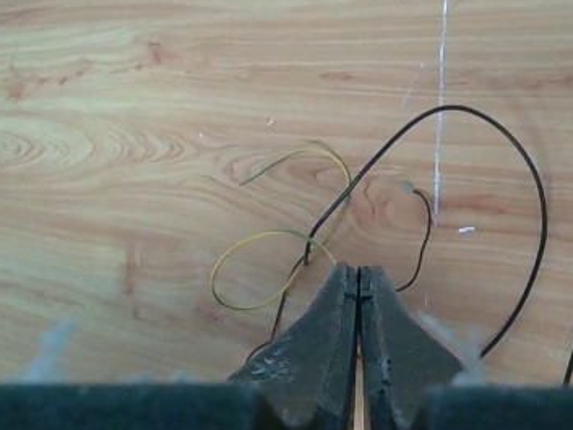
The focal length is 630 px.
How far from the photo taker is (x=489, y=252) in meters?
0.34

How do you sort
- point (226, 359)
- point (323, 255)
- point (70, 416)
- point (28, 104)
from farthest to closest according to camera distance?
1. point (28, 104)
2. point (226, 359)
3. point (323, 255)
4. point (70, 416)

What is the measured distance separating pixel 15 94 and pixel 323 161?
0.37 meters

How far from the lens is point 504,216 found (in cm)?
33.8

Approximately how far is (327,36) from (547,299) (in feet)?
0.76

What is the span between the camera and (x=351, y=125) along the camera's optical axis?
0.41m

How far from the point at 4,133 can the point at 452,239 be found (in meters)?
0.46

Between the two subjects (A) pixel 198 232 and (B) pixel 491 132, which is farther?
(A) pixel 198 232

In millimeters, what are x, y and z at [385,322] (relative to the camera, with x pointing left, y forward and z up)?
(-17, 105, -18)

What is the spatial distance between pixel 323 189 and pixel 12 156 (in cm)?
34.6

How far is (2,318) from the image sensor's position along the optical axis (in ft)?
1.88

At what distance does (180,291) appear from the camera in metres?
0.46

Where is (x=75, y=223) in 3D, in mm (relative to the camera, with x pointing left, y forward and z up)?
(172, 545, -6)

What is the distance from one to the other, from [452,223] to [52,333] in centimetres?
34.4

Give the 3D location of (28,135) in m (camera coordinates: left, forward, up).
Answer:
(0.234, 0.607, 0.073)

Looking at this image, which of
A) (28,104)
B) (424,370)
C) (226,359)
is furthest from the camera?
(28,104)

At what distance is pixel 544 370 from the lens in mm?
311

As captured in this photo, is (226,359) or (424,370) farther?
(226,359)

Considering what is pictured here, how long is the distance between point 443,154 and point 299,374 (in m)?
0.30

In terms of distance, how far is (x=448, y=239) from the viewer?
1.163 ft

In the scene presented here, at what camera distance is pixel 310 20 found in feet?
1.46

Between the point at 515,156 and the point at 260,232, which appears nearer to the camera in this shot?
the point at 515,156

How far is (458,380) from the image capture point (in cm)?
7.9
